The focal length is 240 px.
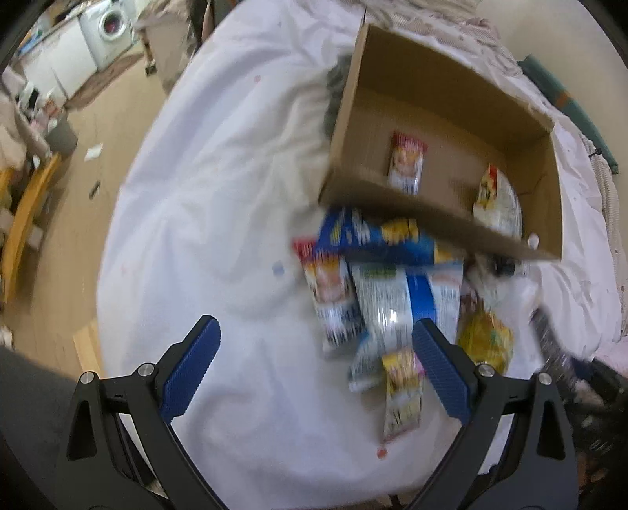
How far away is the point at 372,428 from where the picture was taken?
15.8 cm

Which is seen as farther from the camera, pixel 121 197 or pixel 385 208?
pixel 121 197

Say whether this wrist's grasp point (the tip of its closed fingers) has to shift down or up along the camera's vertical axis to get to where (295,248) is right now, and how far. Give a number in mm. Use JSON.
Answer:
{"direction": "up", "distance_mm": 38}

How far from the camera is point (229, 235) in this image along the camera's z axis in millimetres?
207

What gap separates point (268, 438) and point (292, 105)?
1.189 feet

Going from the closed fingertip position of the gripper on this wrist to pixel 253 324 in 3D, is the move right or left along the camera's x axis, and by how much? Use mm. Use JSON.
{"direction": "left", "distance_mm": 51}

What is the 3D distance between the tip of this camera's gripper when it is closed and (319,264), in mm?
68

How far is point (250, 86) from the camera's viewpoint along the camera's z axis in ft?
0.897

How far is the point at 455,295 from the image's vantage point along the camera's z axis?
0.163 meters

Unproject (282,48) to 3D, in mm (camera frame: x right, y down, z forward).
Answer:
(-57, -354, 306)

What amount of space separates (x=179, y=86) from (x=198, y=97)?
0.165 ft

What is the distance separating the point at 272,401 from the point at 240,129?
0.283m

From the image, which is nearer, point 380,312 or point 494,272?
point 380,312

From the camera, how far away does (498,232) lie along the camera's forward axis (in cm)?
15.2

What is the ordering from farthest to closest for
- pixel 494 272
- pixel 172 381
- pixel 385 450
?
1. pixel 494 272
2. pixel 385 450
3. pixel 172 381

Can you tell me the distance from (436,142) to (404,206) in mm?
164

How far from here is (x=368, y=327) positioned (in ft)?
0.522

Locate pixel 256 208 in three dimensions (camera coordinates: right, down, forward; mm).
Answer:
(-55, -40, 219)

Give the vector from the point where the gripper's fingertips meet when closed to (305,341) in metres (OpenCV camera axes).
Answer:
(-0.008, 0.038, 0.057)

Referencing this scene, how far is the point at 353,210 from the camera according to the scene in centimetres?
20.3

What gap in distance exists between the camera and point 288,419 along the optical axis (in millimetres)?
157

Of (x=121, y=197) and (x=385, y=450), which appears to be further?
(x=121, y=197)

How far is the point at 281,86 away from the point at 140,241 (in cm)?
26.7

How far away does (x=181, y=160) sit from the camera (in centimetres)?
23.7

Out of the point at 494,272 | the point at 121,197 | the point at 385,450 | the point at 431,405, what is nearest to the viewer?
the point at 385,450

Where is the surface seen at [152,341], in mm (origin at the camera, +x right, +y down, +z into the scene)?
(-141, 78, 164)
